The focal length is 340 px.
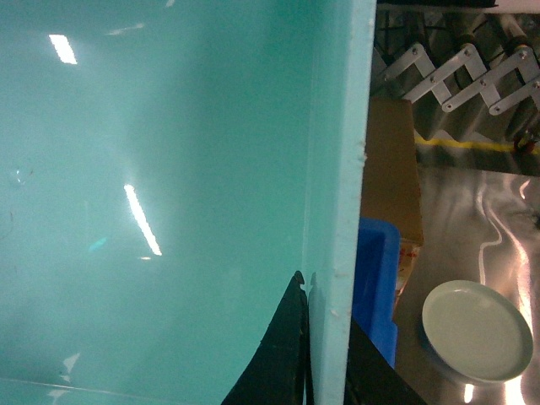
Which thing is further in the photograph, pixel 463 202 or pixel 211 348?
pixel 463 202

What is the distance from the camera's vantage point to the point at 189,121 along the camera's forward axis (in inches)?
6.16

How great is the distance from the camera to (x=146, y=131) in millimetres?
160

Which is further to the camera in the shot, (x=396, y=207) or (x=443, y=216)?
(x=443, y=216)

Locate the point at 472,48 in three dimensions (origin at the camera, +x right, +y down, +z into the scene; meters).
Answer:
(0.482, -0.389, 0.802)

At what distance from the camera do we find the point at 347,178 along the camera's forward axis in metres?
0.061

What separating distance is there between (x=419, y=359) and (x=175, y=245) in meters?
0.610

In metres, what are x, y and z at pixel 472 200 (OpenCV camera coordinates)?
(0.539, -0.026, 0.904)

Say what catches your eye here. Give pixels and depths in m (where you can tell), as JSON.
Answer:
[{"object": "cardboard box", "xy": [389, 170]}, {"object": "pale plate", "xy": [477, 332], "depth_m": 0.641}]

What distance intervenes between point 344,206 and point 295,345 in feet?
0.105

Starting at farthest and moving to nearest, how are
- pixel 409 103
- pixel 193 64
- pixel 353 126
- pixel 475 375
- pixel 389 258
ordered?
1. pixel 409 103
2. pixel 475 375
3. pixel 389 258
4. pixel 193 64
5. pixel 353 126

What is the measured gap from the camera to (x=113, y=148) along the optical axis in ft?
0.534

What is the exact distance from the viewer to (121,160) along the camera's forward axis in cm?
16.3

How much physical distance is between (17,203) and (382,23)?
96.9 centimetres

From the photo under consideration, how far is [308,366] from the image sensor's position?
7.7 cm

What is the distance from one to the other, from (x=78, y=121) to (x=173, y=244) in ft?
0.247

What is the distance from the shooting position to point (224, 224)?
6.32 inches

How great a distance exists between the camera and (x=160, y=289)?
0.168m
